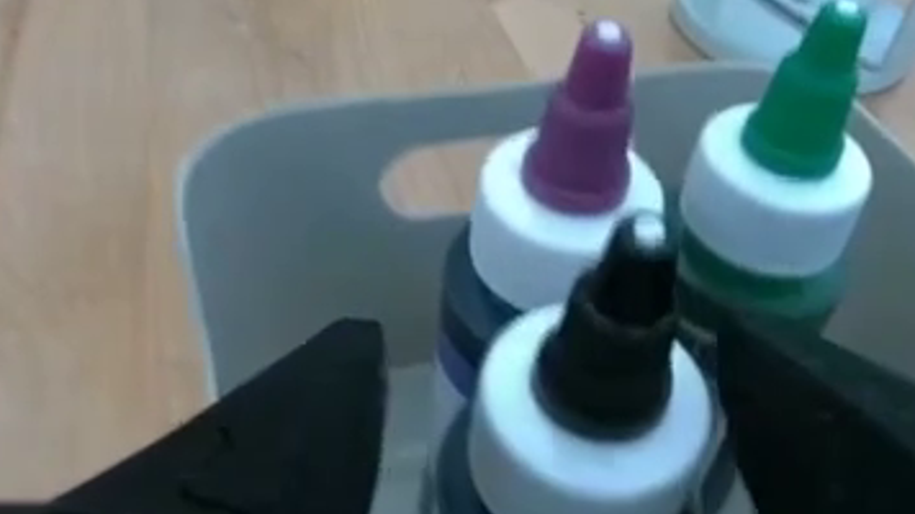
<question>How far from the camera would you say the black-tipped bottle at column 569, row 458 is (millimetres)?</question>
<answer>about 89 millimetres</answer>
